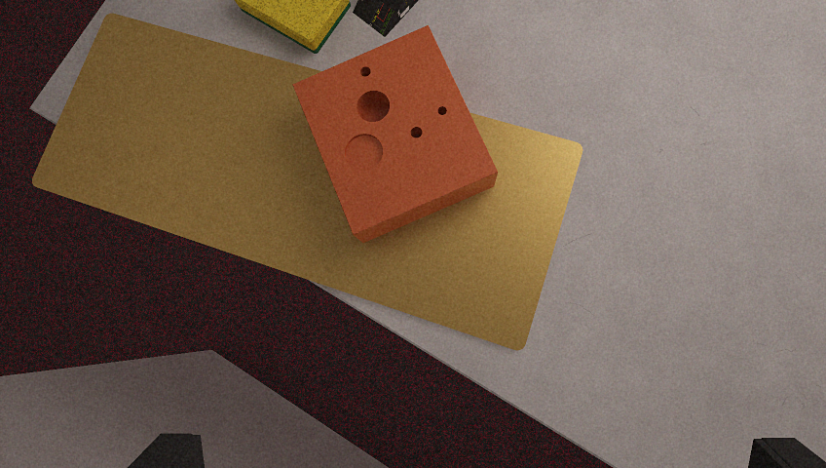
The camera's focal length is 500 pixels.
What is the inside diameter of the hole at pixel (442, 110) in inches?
0.3

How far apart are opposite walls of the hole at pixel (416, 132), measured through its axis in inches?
0.4

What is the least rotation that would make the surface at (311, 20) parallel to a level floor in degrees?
0

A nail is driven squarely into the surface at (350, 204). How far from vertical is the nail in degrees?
0

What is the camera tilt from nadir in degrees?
11

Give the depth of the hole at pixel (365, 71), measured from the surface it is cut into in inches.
0.6

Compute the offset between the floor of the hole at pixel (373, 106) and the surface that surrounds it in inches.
0.8

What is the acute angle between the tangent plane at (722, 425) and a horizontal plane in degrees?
0

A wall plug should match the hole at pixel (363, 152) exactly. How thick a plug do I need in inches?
1.3

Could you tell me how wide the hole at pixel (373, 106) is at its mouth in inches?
1.2

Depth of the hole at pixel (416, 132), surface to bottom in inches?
0.7

